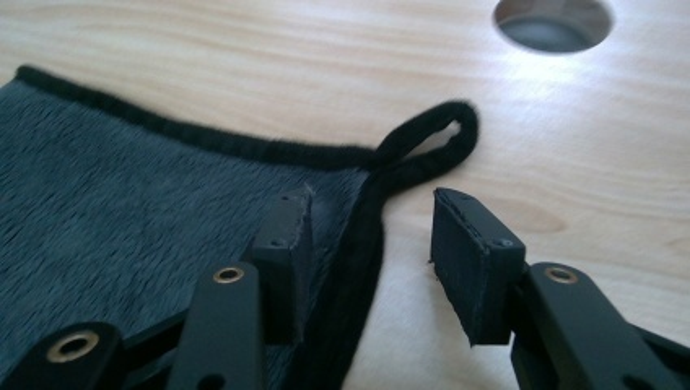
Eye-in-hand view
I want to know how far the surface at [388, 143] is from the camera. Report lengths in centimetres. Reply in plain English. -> The surface at [388, 143] appears at a camera distance of 12.2 cm.
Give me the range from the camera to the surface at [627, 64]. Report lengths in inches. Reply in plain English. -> Along the camera's viewing axis, the surface at [627, 64] is 5.7 in out.
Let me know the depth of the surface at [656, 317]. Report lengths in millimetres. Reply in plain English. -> Looking through the camera, the surface at [656, 317] is about 100 mm away.
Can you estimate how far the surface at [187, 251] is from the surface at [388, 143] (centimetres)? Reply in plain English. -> distance from the surface at [388, 143] to the surface at [187, 251] is roughly 7.4 cm
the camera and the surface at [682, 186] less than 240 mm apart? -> yes
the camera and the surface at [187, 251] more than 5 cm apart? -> yes
